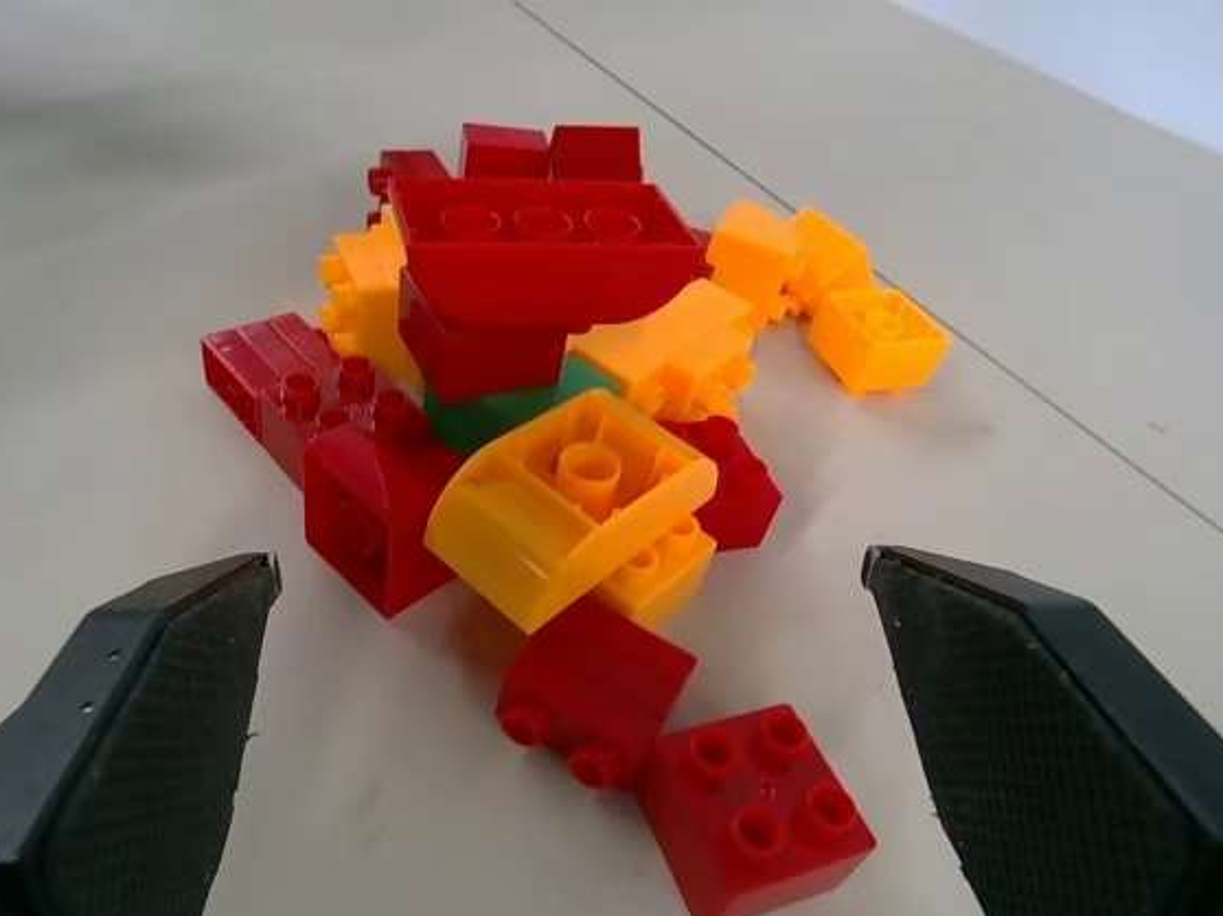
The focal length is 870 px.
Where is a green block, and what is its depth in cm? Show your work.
Position in the image: (509, 413)
Opposite edges: (433, 425), (618, 382)
Size in pixels = √((618 − 433)² + (425 − 382)²) = 190 px
Actual size ≈ 4.2 cm
Distance = focal length × actual size ÷ size in pixels = 870 × 4.2 ÷ 190 = 19.2 cm
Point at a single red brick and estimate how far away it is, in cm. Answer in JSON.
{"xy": [752, 814], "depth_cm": 14.2}
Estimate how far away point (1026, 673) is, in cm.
7.2
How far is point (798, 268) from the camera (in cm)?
27.1
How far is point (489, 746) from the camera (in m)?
0.17
